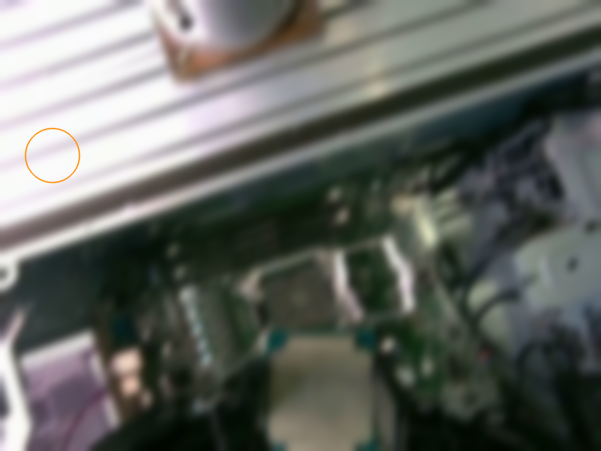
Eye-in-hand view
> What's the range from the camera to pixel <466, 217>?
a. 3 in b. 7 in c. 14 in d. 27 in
c. 14 in
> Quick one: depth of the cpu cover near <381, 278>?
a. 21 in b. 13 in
b. 13 in
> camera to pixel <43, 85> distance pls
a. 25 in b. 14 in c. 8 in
b. 14 in
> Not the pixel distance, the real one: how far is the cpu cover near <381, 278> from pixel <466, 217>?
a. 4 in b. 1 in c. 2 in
a. 4 in
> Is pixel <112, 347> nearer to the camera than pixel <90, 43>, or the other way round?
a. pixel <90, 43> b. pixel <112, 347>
b. pixel <112, 347>
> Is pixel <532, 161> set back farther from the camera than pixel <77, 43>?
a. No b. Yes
a. No
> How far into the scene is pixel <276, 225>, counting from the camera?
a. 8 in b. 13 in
b. 13 in
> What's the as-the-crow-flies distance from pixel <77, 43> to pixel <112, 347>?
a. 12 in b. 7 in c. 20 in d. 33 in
a. 12 in
